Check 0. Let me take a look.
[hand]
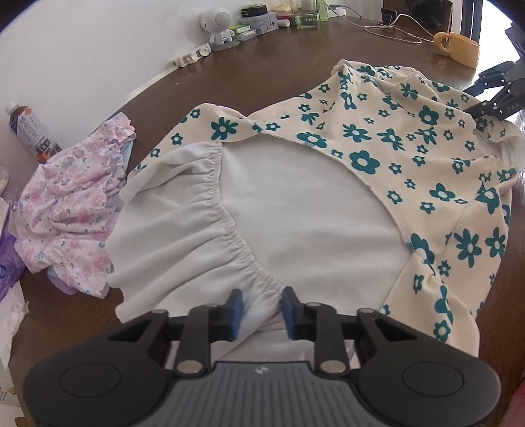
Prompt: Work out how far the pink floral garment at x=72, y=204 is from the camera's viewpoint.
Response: Around 250 mm.

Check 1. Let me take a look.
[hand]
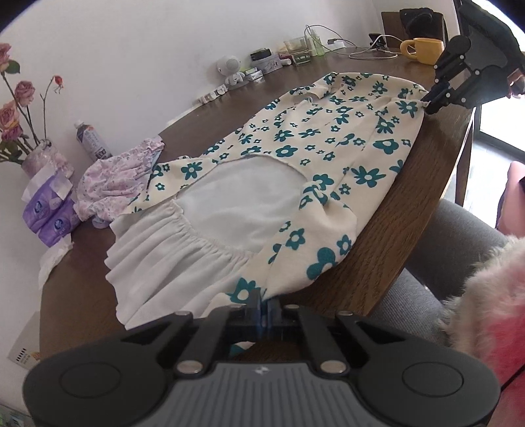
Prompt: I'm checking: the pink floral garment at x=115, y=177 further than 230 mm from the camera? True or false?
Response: True.

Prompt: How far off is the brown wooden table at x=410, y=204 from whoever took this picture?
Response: It's 195 mm away.

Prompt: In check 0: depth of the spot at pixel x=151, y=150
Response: Approximately 314 mm.

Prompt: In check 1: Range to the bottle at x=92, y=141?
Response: Looks like 545 mm.

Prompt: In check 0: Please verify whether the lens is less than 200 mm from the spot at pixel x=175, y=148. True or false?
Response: False.

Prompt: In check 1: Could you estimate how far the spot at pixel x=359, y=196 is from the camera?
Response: Roughly 215 mm.

